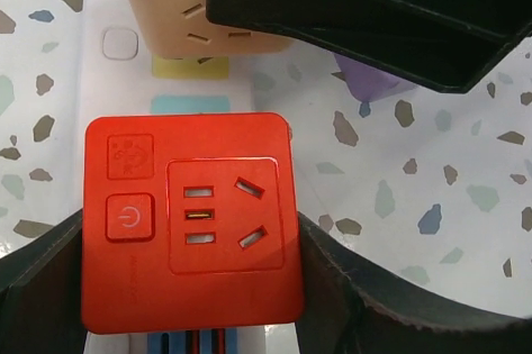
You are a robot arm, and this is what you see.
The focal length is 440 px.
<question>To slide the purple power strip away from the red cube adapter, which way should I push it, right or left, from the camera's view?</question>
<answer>right</answer>
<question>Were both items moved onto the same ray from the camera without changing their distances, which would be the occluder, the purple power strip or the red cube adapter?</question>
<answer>the red cube adapter</answer>
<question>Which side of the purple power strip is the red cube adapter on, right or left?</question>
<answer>left</answer>
